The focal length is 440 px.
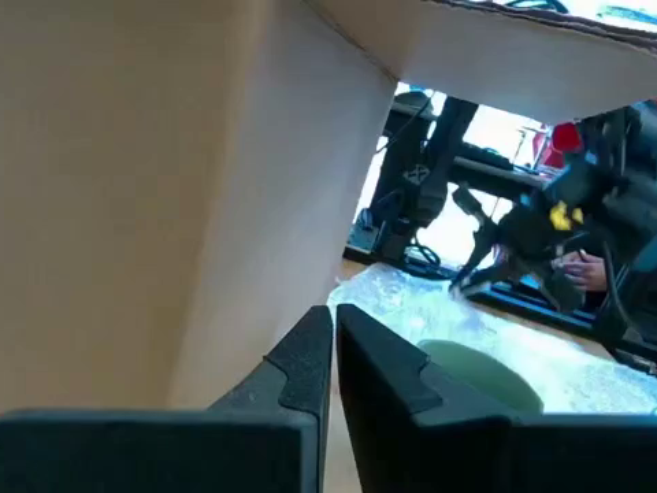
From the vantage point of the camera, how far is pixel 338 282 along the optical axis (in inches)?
22.53

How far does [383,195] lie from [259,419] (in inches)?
27.64

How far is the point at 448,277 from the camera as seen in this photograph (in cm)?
70.1

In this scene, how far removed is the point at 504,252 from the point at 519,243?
0.81 inches

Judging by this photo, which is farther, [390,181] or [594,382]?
[390,181]

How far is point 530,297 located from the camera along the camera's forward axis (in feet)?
2.291

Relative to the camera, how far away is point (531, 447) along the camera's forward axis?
0.036 meters

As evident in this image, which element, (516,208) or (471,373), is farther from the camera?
(516,208)

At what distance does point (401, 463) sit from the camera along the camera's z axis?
61 millimetres

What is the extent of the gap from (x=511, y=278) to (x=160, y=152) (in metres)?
0.476

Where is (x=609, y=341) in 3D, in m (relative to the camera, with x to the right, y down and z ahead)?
(0.415, 0.141, 0.685)

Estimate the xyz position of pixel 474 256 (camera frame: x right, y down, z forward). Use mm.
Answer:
(169, 12, 534)

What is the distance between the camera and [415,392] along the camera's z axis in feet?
0.211

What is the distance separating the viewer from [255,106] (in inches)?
5.63

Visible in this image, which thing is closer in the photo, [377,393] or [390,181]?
[377,393]

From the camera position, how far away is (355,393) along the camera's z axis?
0.275 feet
